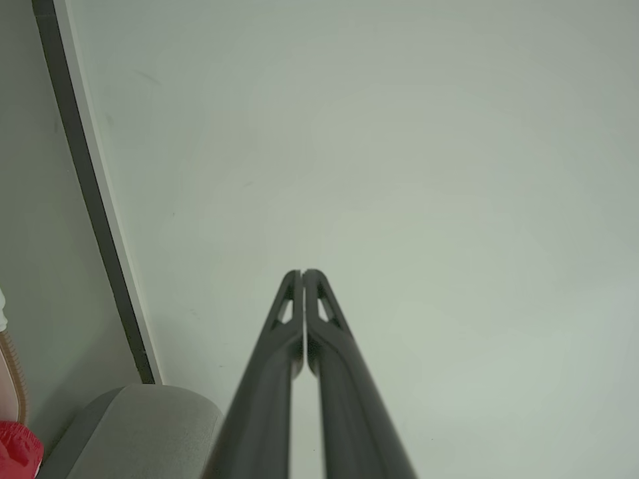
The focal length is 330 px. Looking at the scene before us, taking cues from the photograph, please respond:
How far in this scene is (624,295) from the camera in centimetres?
84.2

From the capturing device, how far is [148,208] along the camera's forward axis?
28.44 inches

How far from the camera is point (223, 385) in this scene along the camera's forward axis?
0.98 meters

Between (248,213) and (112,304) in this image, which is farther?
(112,304)

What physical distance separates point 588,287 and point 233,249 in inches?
34.95

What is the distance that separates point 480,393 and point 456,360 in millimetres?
175

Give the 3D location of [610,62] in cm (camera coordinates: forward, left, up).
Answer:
(61.6, -53.4, 32.7)

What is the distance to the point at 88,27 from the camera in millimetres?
566

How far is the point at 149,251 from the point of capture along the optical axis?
0.77m

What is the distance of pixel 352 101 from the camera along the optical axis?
2.104 feet

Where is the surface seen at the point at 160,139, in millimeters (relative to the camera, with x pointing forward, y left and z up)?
(657, 328, 209)

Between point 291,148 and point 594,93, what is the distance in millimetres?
587

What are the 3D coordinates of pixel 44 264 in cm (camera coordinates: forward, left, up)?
(58.6, 53.6, -4.8)

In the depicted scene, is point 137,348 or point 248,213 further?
point 137,348

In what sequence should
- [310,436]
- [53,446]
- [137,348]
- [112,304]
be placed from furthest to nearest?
1. [310,436]
2. [137,348]
3. [112,304]
4. [53,446]

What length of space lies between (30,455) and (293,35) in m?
0.74

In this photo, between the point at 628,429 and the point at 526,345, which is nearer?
the point at 526,345

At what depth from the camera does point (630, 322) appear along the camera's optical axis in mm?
879

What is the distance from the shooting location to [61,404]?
2.037 feet

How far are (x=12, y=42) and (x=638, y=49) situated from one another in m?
1.11

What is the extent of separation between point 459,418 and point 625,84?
98.3cm

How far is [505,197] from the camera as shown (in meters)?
0.73

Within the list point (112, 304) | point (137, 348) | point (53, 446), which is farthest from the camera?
point (137, 348)
